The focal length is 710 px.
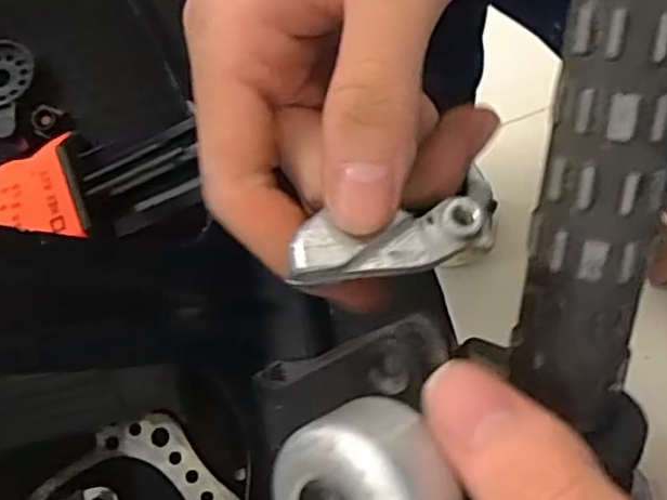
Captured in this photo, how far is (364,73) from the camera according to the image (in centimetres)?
14.9

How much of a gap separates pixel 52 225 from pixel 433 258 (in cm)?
14.8

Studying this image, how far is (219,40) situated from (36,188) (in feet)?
0.396

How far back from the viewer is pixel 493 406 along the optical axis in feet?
0.434

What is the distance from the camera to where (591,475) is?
0.129 metres

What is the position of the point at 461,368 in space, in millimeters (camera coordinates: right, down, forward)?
(24, 23, 136)

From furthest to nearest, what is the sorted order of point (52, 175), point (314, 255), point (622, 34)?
point (52, 175) > point (314, 255) > point (622, 34)

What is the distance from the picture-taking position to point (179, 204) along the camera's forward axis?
256 mm

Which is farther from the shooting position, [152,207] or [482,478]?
[152,207]

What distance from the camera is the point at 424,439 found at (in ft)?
0.444

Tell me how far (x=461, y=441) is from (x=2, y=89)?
0.239 m

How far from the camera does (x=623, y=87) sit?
0.386 feet

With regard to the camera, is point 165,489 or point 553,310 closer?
point 553,310

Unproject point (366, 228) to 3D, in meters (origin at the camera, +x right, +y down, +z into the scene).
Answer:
(0.007, -0.005, 0.156)

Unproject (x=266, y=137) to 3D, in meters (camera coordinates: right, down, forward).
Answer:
(-0.016, -0.027, 0.174)

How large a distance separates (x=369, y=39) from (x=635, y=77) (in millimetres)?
55

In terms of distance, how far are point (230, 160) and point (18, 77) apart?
16.0 cm

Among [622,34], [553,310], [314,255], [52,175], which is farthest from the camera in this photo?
[52,175]

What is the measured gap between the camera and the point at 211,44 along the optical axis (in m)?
0.164

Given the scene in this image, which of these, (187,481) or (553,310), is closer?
(553,310)

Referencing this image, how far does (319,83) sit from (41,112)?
14.6 cm

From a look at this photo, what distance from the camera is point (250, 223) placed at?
0.173 m

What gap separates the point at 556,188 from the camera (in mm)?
129
